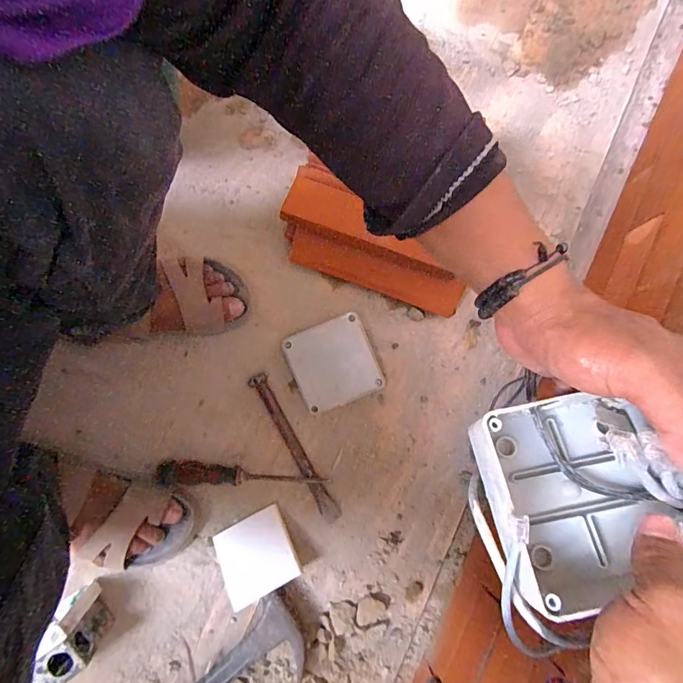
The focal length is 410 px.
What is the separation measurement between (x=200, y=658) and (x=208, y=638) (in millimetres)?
21

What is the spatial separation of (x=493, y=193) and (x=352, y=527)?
0.443 meters

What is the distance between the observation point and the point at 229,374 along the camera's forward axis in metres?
0.557

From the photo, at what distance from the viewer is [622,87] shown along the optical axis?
2.082 ft

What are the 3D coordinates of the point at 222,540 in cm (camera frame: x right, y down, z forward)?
(-14.5, 24.3, 50.2)

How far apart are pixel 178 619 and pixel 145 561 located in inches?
3.29

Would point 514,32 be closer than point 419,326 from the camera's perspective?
No

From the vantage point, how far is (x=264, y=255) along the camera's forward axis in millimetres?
586

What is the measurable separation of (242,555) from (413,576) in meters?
0.210

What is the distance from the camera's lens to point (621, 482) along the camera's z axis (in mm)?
249

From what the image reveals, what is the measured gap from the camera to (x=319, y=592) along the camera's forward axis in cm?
49.9

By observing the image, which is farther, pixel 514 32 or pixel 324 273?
pixel 514 32

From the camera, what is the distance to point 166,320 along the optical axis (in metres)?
0.522

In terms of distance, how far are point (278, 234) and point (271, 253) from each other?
1.17 inches

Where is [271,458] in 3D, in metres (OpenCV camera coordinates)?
(-0.088, 0.148, 0.520)

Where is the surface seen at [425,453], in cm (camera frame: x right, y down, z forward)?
(11.0, 14.6, 53.8)

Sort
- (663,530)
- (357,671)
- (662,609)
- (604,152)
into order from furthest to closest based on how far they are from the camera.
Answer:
(604,152), (357,671), (663,530), (662,609)

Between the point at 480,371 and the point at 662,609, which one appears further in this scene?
the point at 480,371

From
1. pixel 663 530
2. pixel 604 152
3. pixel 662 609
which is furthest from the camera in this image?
pixel 604 152

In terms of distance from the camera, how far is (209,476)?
510 mm

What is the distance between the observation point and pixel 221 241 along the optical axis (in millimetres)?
595

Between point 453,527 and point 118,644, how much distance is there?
16.98 inches

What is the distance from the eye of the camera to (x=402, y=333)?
56.4 centimetres
